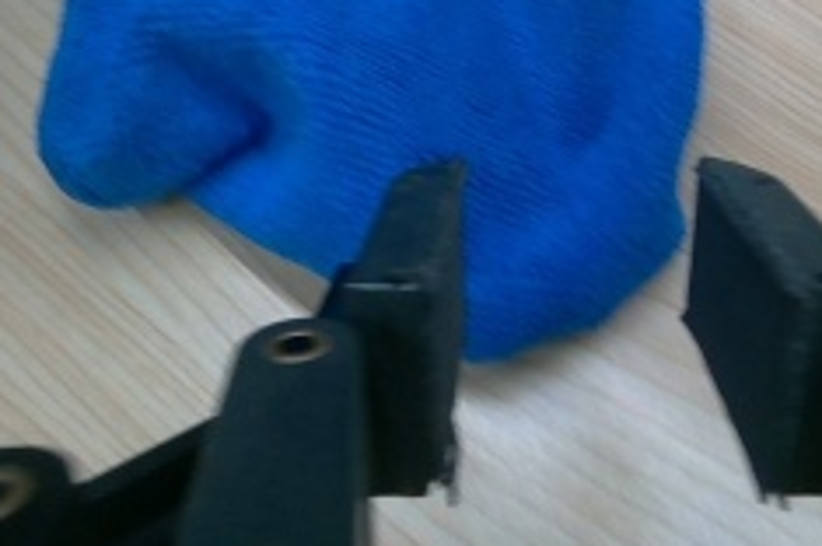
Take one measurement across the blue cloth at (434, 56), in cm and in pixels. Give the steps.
True size ≈ 13.4 cm
Edge pixels: (57, 56), (697, 56)
Size in the image = 697 - 57 = 640 px
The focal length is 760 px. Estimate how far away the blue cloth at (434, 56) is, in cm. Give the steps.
Depth = focal length * true size / size in the image = 760 * 13.4 / 640 = 15.9 cm
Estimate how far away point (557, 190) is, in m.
0.153
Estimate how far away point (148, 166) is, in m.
0.155
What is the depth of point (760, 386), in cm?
8.2
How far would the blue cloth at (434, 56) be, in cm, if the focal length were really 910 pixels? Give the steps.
Depth = focal length * true size / size in the image = 910 * 13.4 / 640 = 19.1 cm
